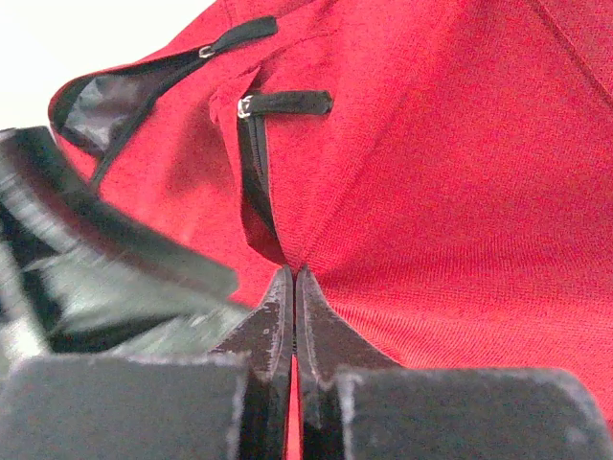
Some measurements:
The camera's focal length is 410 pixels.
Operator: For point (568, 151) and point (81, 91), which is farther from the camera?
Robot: point (81, 91)
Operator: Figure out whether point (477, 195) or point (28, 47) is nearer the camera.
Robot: point (477, 195)
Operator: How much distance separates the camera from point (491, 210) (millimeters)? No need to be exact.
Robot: 231
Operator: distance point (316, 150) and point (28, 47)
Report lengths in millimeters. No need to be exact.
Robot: 330
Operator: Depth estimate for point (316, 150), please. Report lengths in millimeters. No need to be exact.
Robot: 213
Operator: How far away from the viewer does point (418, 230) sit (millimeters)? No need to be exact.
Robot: 234
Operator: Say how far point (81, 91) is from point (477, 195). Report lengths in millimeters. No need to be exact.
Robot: 279
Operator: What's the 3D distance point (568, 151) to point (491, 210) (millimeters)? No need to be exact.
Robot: 53
